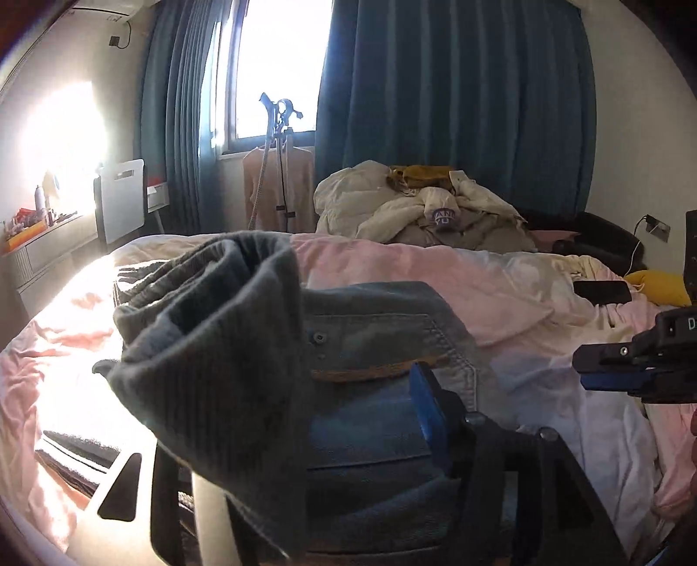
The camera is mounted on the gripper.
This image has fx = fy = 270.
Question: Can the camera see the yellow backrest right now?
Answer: Nope.

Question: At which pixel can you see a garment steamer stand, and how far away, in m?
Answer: (279, 152), 1.110 metres

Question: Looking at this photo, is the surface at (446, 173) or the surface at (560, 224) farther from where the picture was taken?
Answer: The surface at (560, 224) is the farther one.

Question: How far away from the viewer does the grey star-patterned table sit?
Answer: I don't see the grey star-patterned table anywhere in the frame.

